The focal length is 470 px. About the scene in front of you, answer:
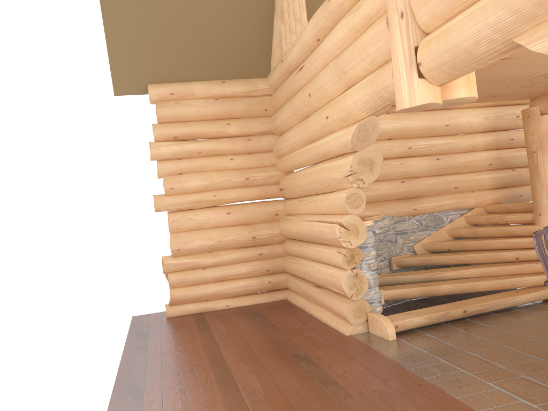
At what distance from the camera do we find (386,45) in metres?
4.71

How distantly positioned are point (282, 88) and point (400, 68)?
4365mm

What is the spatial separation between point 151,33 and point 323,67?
347 cm

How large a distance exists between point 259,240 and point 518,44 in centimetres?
656

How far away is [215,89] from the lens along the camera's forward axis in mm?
9071

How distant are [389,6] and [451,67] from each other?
0.94 meters

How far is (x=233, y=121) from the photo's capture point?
30.0ft

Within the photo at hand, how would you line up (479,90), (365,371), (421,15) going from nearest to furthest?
1. (421,15)
2. (365,371)
3. (479,90)

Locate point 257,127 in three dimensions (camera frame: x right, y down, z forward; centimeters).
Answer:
(-33, -152, 925)

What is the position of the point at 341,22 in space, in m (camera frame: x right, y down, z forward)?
(0.82, -2.23, 5.80)

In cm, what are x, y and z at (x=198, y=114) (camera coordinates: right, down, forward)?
(-143, -173, 899)

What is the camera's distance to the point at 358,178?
20.3ft

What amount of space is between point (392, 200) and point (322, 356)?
11.1 feet

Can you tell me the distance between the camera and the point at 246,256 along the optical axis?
9.20m

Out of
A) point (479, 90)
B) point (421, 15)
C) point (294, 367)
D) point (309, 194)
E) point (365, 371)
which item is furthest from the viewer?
point (309, 194)

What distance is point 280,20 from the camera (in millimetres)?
8615

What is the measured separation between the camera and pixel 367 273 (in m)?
6.58

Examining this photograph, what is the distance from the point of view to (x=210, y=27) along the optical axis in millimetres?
8529

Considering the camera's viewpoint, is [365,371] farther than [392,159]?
No

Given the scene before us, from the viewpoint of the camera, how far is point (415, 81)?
4198 mm

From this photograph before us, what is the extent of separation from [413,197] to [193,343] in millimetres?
4351

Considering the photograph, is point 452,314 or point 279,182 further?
point 279,182

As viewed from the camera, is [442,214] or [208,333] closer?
[208,333]
